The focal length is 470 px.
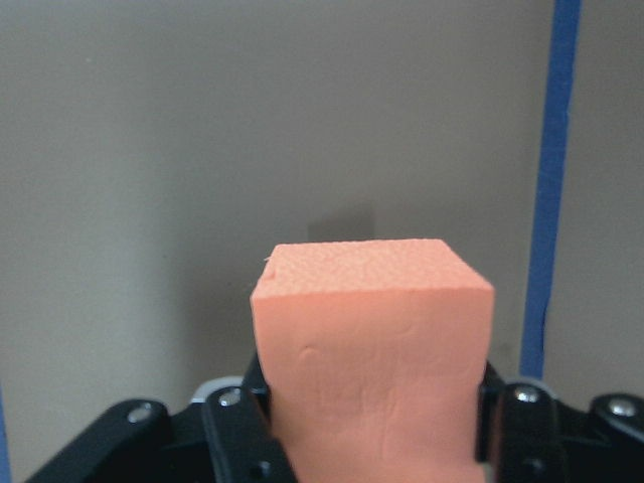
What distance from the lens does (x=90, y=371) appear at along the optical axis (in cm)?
20.8

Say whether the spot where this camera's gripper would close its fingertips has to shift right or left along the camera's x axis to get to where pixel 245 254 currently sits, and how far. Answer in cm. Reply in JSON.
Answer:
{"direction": "left", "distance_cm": 4.7}

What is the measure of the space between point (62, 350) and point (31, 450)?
0.054m

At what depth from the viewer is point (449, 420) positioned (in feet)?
0.361

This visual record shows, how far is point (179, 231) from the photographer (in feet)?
0.638

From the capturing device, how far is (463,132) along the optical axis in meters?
0.182

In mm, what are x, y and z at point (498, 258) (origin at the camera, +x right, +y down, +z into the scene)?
(68, 7, 190)

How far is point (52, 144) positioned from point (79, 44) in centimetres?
4.1

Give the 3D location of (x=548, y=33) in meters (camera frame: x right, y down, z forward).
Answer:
(0.081, -0.076, 0.174)

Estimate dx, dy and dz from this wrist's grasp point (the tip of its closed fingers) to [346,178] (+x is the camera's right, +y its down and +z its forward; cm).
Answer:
(-0.5, -6.3, 2.8)

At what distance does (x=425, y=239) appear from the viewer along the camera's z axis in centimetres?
17.1

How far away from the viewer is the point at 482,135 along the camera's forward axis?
181 millimetres

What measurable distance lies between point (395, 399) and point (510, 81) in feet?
0.417

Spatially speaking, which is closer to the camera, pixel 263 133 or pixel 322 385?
pixel 322 385

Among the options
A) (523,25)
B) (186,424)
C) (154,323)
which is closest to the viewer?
(186,424)

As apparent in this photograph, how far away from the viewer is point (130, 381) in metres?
0.208

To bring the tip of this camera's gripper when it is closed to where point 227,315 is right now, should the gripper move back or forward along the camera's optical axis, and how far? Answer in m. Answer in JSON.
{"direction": "forward", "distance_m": 0.041}

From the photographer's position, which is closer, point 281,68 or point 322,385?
point 322,385

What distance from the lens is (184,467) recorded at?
0.322ft

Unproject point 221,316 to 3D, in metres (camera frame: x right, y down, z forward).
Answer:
(-0.046, 0.033, 0.200)

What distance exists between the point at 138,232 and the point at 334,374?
0.386ft

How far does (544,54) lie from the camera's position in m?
0.175

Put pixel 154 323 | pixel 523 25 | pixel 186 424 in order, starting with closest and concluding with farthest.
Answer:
1. pixel 186 424
2. pixel 523 25
3. pixel 154 323

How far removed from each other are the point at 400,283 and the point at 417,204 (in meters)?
0.074

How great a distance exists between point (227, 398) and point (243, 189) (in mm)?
101

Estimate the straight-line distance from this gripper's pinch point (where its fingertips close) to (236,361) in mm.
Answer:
70

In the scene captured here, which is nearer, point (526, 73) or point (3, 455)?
point (526, 73)
